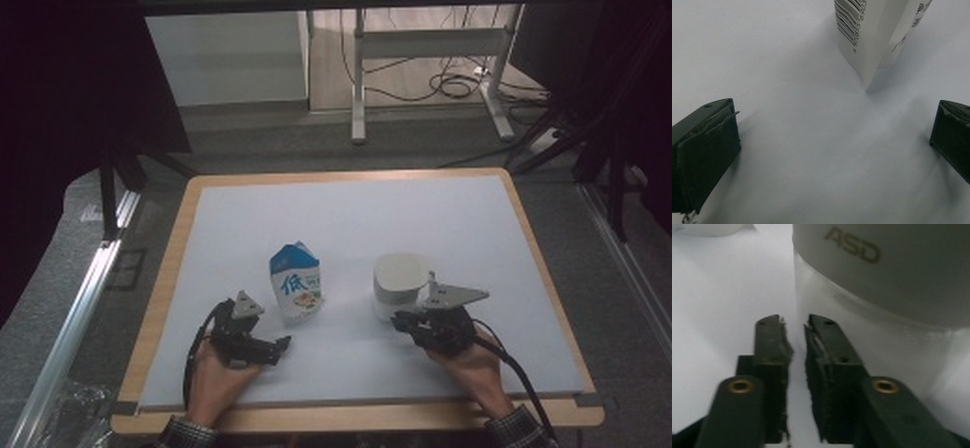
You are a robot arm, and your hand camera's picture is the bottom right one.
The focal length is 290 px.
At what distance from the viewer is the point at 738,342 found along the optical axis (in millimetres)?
162

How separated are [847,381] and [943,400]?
9.0 centimetres

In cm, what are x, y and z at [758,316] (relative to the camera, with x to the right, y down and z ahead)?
(-3.8, -1.2, 17.4)

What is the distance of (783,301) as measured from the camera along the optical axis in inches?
7.15

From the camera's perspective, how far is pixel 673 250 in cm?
20.7

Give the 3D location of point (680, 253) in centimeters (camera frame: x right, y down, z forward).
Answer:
(-10.6, -6.3, 20.5)

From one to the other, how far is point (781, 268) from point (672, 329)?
83 mm

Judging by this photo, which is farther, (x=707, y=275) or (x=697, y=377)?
(x=707, y=275)

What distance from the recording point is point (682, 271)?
0.194 meters

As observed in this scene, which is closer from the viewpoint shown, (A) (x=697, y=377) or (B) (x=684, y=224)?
(A) (x=697, y=377)

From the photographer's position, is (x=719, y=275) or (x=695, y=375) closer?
(x=695, y=375)

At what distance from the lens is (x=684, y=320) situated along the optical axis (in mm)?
169

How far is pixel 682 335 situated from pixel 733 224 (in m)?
0.100

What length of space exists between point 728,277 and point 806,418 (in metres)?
0.110

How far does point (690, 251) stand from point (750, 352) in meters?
0.106

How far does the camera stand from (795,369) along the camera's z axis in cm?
15.2

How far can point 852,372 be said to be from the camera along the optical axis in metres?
0.077

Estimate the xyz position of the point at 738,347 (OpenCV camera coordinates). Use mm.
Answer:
(-46, 7, 160)

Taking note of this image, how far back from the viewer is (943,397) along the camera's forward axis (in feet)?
0.494

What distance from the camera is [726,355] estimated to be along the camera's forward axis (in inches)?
6.18

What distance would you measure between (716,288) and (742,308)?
0.091 feet
